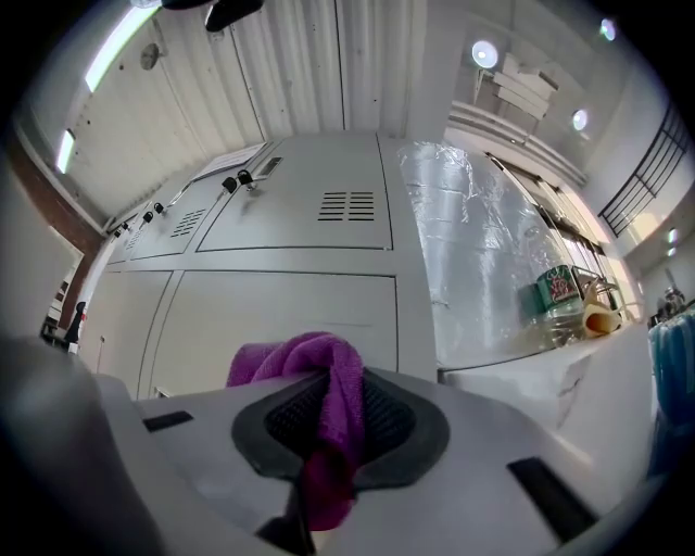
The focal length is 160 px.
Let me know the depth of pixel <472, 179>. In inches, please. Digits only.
12.8
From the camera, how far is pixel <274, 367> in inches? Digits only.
3.8
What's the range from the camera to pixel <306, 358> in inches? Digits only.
3.8
